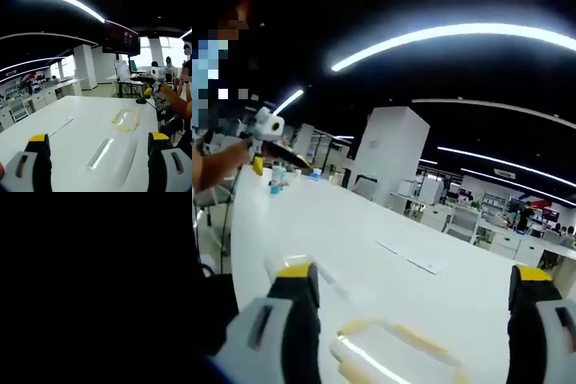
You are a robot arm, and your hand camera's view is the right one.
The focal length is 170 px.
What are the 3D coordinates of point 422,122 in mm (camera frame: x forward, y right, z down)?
(3789, 899, -1698)

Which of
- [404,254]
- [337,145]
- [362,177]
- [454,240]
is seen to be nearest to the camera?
[404,254]

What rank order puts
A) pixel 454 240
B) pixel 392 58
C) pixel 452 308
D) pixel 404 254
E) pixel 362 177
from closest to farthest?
pixel 452 308 < pixel 404 254 < pixel 454 240 < pixel 392 58 < pixel 362 177

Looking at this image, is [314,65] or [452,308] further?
[314,65]

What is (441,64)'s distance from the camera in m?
1.81

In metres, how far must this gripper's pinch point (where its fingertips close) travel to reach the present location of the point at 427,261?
0.55

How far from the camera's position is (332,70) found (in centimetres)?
270.6

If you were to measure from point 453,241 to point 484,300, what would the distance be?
62.1 centimetres

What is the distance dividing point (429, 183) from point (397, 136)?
1235mm

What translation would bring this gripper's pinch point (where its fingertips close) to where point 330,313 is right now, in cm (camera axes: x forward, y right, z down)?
(13.5, -14.9, 17.8)

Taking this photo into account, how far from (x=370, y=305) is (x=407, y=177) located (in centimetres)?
359.2

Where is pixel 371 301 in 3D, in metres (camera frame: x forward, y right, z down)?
(0.330, -0.038, 0.250)

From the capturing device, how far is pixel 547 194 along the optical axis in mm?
4139

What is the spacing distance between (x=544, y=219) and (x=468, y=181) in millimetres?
3114

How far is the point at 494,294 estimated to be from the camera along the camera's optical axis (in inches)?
16.04

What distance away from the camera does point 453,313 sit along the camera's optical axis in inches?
12.31

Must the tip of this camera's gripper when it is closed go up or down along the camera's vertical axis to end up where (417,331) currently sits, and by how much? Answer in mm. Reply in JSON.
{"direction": "down", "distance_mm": 228}

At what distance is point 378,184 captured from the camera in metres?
3.42

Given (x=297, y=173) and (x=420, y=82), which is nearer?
(x=297, y=173)

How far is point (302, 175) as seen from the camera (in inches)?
77.16

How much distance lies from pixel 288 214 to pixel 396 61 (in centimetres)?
263.2

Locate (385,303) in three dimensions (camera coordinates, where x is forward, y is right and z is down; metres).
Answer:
(0.331, -0.006, 0.259)

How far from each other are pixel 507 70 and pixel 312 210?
2.56 m

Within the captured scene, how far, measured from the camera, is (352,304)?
0.30 meters

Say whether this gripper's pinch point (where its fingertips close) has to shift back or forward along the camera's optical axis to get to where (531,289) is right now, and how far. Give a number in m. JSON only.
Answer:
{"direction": "back", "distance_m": 0.071}

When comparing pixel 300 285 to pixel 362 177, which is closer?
pixel 300 285

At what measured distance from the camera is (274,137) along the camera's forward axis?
35.9 centimetres
